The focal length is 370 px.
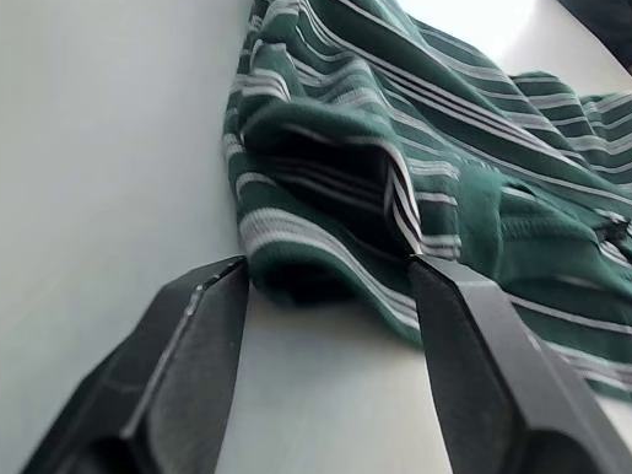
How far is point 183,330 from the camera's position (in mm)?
64

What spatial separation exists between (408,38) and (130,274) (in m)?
0.178

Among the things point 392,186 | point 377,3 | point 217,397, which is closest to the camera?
point 217,397

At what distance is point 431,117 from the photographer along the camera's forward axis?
19.4cm

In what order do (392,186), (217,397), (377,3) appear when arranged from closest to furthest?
(217,397)
(392,186)
(377,3)

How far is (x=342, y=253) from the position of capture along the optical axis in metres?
0.105

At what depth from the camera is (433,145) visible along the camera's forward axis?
17.2 cm

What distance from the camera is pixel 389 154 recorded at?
0.108 meters

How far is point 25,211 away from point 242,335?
0.209 feet

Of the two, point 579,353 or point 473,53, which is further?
point 473,53

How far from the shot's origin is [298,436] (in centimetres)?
8.6

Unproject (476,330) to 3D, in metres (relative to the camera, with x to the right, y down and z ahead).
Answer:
(0.027, 0.016, 0.061)

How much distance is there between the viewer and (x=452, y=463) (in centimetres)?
7.0

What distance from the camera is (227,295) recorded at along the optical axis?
8.6cm

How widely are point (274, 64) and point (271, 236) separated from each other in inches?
3.14

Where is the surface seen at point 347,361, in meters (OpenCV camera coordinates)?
(0.009, 0.034, 0.100)

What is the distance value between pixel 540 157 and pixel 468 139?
4.6cm

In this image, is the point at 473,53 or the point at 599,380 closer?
the point at 599,380

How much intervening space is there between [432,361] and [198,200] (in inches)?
3.05

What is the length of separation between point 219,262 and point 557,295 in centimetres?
12.5

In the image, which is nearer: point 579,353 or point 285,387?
point 285,387

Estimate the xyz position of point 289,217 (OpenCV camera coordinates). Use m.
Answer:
(-0.008, -0.005, 0.107)

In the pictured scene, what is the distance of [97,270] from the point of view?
0.092 m
